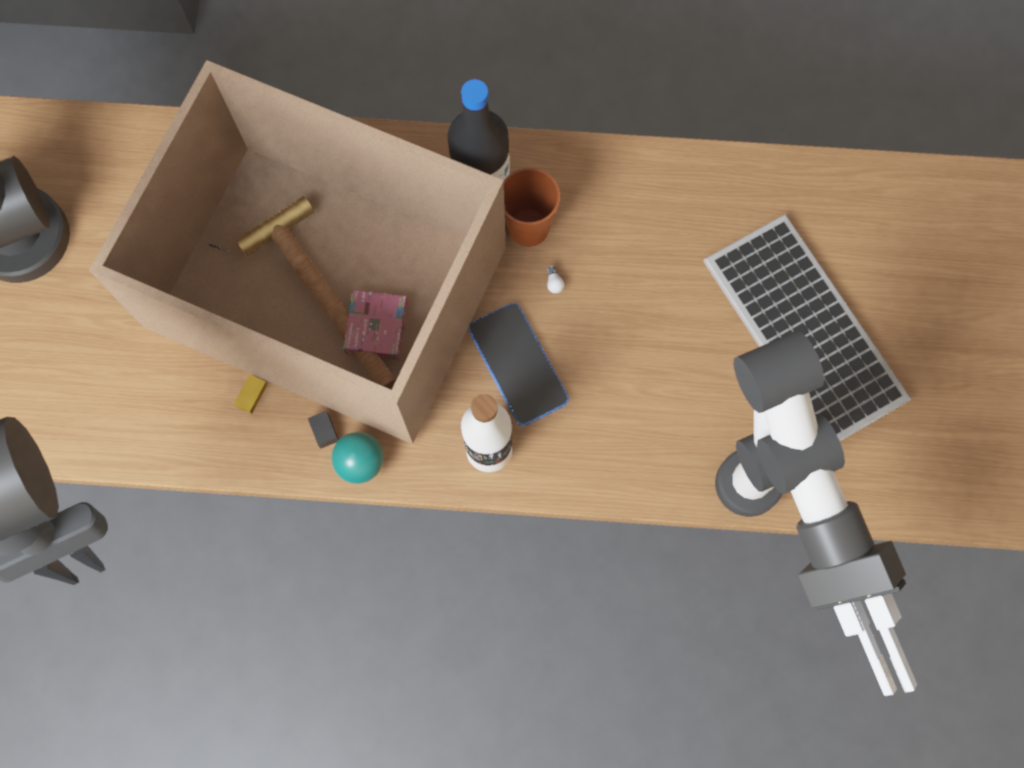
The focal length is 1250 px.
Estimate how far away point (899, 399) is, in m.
1.636
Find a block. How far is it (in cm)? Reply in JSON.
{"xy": [250, 394], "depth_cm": 164.5}
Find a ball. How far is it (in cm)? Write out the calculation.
Pixel: (357, 458)
Opposite edges: (331, 458), (383, 458)
Size in the image = 383 - 331 = 52 px
Physical size ≈ 6.5 cm
Distance from the camera = focal length · physical size / size in the image = 1250 · 6.5 / 52 = 156.2 cm
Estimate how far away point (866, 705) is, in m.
2.282
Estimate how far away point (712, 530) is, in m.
2.367
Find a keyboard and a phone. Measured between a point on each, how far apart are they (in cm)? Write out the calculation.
Keyboard: at (812, 305), depth ≈ 166.8 cm
Phone: at (518, 364), depth ≈ 165.9 cm
Difference in the image plane ≈ 39.9 cm
Depth difference = 166.8 - 165.9 = 0.9 cm
Total distance = √(difference in the image plane² + depth difference²) = √(39.9² + 0.9²) = 39.9 cm
